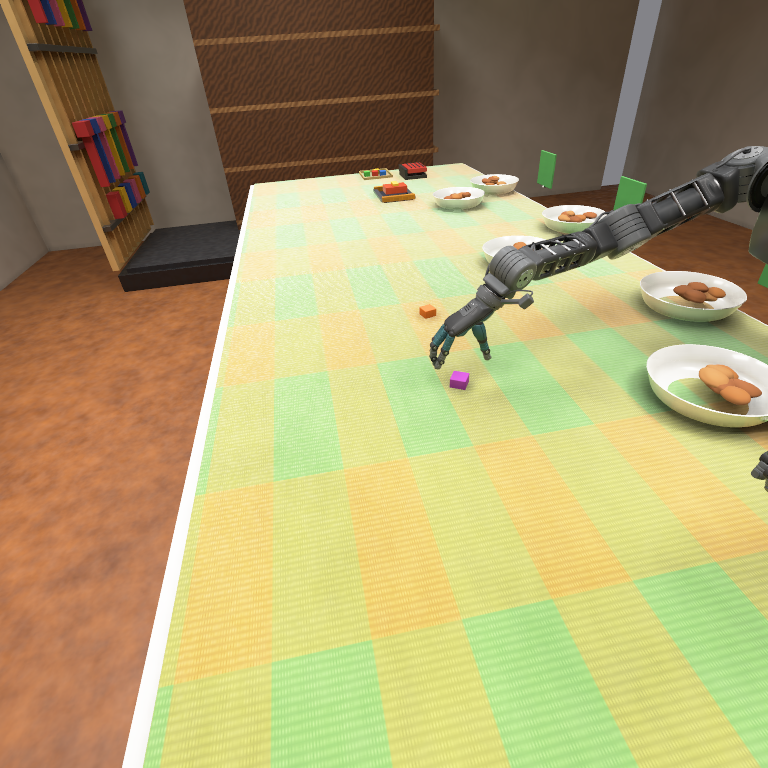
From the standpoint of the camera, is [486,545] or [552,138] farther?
[552,138]

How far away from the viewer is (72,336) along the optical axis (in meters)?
3.120

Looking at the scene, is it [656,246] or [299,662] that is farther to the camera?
[656,246]

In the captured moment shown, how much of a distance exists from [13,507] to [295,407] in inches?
65.04

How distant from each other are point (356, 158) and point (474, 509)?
4.083 metres

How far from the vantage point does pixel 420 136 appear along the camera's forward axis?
4.148 meters

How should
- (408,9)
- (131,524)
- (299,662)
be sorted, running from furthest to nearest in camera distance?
(408,9) → (131,524) → (299,662)

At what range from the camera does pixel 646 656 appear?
1.899ft

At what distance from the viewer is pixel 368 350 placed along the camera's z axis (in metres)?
1.223

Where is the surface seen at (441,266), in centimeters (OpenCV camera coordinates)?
(21.1, -43.1, 167.4)

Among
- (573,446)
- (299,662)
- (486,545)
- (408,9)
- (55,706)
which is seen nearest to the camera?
(299,662)

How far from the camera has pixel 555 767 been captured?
495 millimetres

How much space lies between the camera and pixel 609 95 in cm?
486.3

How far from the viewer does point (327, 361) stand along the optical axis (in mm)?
1190

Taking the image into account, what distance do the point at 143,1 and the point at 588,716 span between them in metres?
5.300

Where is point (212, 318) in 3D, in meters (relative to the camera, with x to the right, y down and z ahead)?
(-1.212, -0.463, 3.222)

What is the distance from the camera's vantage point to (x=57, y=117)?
3003mm

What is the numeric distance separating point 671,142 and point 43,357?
5961 millimetres

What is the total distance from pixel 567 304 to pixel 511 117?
171.54 inches

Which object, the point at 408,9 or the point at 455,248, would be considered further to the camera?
the point at 408,9

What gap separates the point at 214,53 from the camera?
139.45 inches

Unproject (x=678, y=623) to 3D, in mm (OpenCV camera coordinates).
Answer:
(393, 320, 609)

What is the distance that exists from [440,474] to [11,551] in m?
1.799
